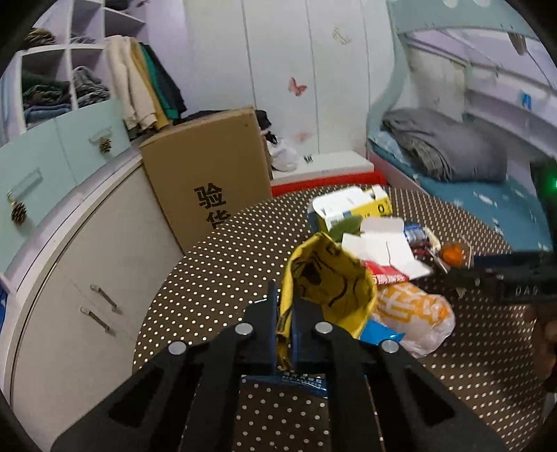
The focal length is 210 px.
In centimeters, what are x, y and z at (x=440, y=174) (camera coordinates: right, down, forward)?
(83.9, -30.4, 86.3)

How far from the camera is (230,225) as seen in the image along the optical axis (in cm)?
34.0

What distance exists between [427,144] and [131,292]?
4.747 ft

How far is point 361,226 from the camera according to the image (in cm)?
21.0

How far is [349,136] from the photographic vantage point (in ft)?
4.509

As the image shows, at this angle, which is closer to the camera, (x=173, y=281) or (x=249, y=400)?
(x=249, y=400)

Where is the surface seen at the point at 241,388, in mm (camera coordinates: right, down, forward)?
(-34, 137, 148)

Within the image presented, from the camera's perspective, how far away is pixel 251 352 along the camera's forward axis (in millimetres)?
65

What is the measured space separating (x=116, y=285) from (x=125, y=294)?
4.4 centimetres

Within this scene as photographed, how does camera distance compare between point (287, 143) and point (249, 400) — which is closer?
point (249, 400)

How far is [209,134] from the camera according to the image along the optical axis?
0.622 m

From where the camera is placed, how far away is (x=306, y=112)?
49.04 inches

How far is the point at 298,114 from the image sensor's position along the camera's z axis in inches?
49.36

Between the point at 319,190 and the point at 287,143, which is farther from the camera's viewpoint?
the point at 287,143

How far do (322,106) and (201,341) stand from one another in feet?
4.775

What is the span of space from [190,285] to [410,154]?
4.267 feet

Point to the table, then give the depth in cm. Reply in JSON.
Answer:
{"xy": [216, 264], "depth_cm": 27.6}

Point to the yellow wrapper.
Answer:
[327,277]

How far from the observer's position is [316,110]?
1.244 meters
